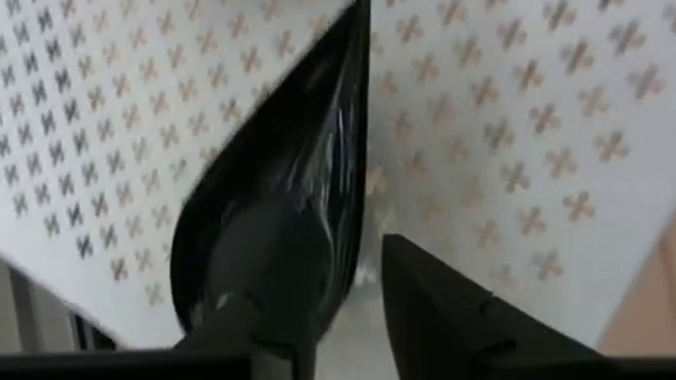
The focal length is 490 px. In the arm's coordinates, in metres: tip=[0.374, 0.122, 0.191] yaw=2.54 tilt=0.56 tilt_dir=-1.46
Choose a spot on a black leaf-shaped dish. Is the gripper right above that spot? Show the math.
Black leaf-shaped dish: pixel (283, 194)
Where the gripper would land: (366, 250)
Error right in the image ≈ -0.020 m
Error up in the image ≈ 0.013 m
Image right, in the arm's axes = (cos(yaw), sin(yaw)) = (cos(2.54), sin(2.54)) = (-0.824, 0.566)
Image up, in the arm's axes = (-sin(yaw), cos(yaw)) = (-0.566, -0.824)
Move = error right × image right + error up × image up = -0.020 × (-0.824, 0.566) + 0.013 × (-0.566, -0.824) = (0.009, -0.022) m
New position = tip + move = (0.374, 0.122) + (0.009, -0.022) = (0.383, 0.100) m
Distance to move = √(0.009² + (-0.022)²) = 0.024 m
Lined up (within 0.02 m)? 0.024 ≥ 0.02, so no
